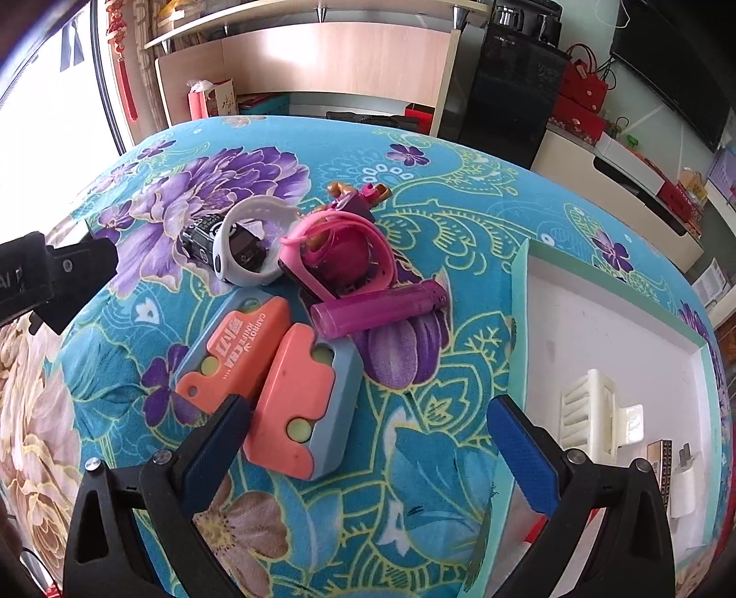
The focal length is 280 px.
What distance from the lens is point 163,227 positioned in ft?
0.613

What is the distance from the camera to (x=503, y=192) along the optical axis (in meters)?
0.234

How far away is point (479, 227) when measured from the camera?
20.5 centimetres

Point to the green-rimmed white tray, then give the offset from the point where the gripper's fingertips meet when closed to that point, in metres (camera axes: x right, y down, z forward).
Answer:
(520, 322), offset (0.082, -0.033, 0.008)

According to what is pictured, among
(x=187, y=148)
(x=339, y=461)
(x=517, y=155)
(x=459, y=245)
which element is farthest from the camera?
(x=517, y=155)

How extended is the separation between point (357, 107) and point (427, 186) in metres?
1.438

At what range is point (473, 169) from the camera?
0.815 feet

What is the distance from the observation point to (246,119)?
311 millimetres

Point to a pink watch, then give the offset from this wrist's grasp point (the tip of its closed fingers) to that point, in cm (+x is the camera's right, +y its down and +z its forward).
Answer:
[341, 255], offset (-1.5, -6.9, 1.8)

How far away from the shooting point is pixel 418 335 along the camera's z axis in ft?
0.512

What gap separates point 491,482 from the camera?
4.39 inches

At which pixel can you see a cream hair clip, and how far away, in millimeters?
[594,410], 99 millimeters

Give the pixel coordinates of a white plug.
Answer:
(683,488)

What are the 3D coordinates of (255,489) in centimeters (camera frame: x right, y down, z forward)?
(-5.1, 7.9, 10.5)

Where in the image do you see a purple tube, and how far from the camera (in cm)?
(377, 306), 14.3 cm

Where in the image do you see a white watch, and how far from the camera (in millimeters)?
(244, 249), 154 millimeters

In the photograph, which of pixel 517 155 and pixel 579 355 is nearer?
pixel 579 355

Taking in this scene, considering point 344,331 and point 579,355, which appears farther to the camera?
point 579,355

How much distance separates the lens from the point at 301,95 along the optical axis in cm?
123.2

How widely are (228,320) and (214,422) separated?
0.060 metres

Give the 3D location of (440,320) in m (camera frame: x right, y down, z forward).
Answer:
(0.044, 0.003, 0.163)

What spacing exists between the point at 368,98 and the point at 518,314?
1.544 m

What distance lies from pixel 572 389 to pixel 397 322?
0.111 meters
